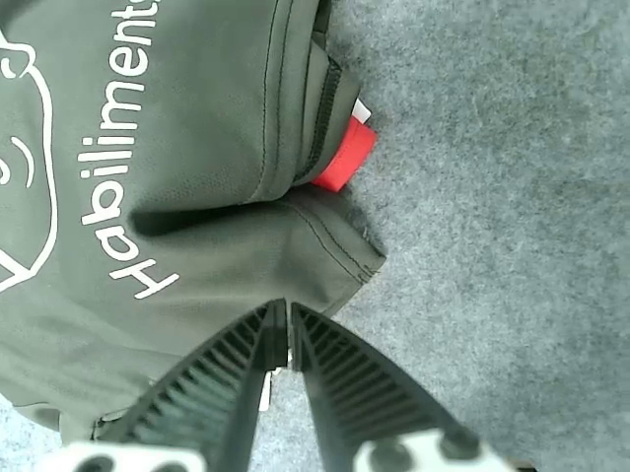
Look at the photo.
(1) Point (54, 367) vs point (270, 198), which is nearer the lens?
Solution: Point (270, 198).
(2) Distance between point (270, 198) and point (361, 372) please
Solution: Roughly 10.3 centimeters.
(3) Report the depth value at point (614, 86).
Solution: Roughly 22.3 centimeters.
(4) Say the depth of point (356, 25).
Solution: Roughly 23.2 centimeters.
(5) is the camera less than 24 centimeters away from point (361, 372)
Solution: Yes.
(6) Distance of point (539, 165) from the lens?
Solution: Roughly 23.2 centimeters.
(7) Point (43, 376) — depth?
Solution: Roughly 23.7 centimeters.
